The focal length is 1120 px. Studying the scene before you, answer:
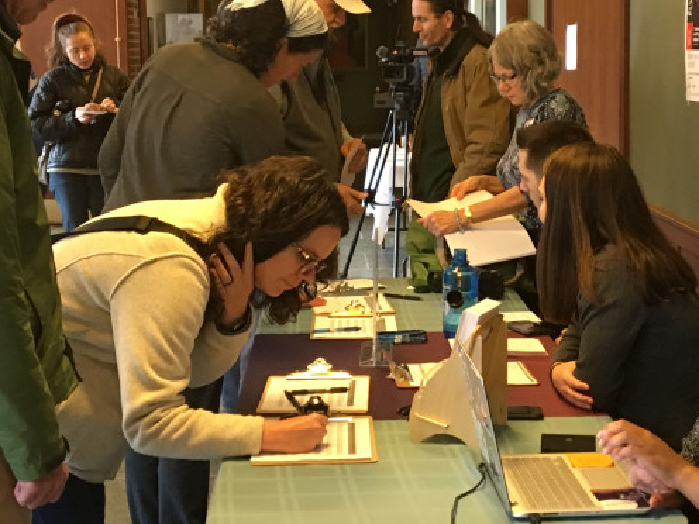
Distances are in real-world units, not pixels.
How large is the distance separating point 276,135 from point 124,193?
0.41 m

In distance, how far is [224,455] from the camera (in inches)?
74.8

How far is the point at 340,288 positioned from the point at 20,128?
1739mm

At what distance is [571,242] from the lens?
233 centimetres

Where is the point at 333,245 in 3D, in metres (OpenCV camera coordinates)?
(-0.03, -0.03, 2.06)

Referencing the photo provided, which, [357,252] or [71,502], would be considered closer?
[71,502]

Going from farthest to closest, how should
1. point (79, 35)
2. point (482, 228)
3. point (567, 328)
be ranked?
1. point (79, 35)
2. point (482, 228)
3. point (567, 328)

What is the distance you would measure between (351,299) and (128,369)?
4.37 feet

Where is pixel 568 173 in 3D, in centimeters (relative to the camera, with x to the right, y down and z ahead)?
(46, -18, 233)

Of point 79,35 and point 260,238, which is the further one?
point 79,35

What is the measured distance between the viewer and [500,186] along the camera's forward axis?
12.3 feet

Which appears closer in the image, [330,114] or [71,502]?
[71,502]

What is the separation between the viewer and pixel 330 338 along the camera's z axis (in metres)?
2.72

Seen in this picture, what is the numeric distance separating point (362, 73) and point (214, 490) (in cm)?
1536

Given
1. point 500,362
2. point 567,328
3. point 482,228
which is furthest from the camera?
point 482,228

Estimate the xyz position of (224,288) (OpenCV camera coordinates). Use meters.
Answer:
(-0.21, 0.04, 1.96)

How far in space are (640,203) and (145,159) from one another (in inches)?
48.0

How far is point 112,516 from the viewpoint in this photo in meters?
3.48

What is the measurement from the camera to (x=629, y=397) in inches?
87.5

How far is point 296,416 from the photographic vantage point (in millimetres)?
2076

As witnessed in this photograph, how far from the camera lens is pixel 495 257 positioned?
3.27m

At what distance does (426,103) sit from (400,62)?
1.04 m

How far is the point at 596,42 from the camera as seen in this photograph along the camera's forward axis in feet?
16.0
